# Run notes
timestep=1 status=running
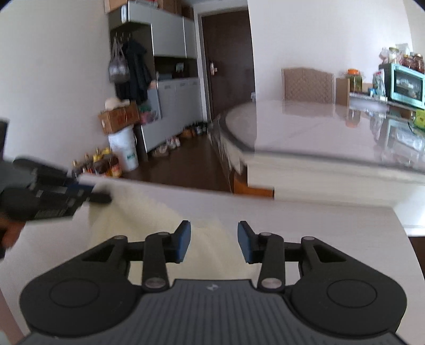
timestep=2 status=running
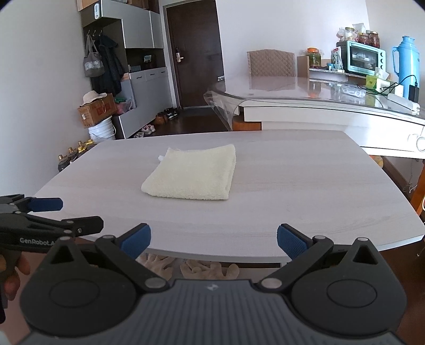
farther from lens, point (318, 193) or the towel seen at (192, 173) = towel seen at (192, 173)
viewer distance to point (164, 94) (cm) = 315
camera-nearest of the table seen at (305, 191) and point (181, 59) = table seen at (305, 191)
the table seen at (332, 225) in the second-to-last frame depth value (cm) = 26
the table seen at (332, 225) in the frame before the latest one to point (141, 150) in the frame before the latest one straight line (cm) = 225
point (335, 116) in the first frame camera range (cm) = 54
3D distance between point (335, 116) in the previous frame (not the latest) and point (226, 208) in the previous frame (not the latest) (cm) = 51
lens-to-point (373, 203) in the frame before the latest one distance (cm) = 26
